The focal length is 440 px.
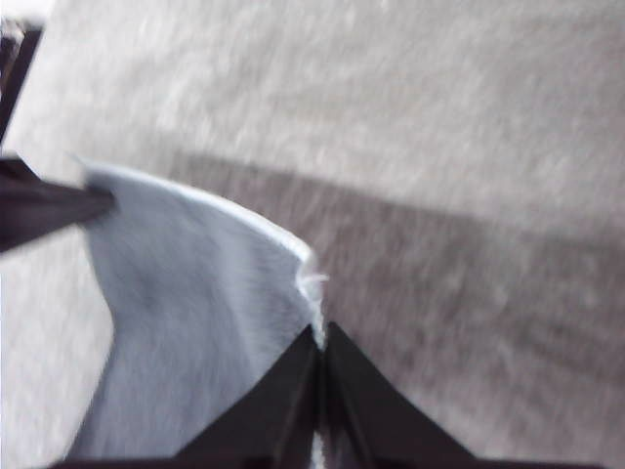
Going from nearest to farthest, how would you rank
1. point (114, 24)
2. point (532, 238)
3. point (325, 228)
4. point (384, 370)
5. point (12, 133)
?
point (532, 238) → point (384, 370) → point (325, 228) → point (114, 24) → point (12, 133)

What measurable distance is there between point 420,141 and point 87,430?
0.958ft

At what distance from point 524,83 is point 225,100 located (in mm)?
193

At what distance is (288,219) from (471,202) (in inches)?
3.71

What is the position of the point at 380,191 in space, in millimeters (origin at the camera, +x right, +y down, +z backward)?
(25, -18, -189)

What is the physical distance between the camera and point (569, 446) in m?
0.12

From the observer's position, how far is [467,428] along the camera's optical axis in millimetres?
143

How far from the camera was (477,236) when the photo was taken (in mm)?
156

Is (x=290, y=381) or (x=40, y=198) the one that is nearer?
(x=290, y=381)

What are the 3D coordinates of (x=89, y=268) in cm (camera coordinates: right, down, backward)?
(-19.2, 2.9, -36.8)

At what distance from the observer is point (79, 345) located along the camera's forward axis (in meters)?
0.34

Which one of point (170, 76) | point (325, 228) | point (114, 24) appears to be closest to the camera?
point (325, 228)

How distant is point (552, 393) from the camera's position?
5.10 inches

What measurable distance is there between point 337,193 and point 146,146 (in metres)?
0.21

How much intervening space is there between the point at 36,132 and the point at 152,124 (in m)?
0.34

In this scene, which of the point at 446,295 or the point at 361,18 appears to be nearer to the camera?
the point at 446,295

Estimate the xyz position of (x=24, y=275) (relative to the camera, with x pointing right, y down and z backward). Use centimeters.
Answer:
(-31.8, 4.5, -47.6)

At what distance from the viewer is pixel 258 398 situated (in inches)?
3.31

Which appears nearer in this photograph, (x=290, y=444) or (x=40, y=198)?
(x=290, y=444)

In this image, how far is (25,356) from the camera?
1.362 feet

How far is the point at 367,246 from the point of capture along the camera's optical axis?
0.609 ft

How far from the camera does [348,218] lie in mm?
197

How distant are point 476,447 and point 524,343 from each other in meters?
0.04
